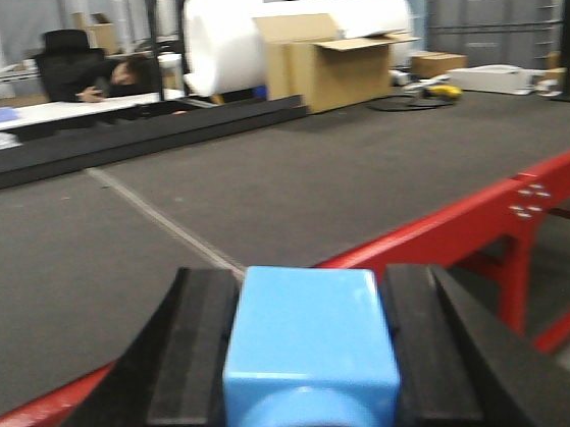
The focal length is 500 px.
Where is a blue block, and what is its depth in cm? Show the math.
Position in the image: (308, 329)
Edge pixels: (228, 347), (393, 347)
Size in pixels = 393 - 228 = 165 px
Physical size: about 2.9 cm
Distance from the camera = focal length * physical size / size in pixels = 500 * 2.9 / 165 = 8.8 cm
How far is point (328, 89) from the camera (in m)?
1.80
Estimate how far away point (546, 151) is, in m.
1.25
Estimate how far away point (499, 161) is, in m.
1.15
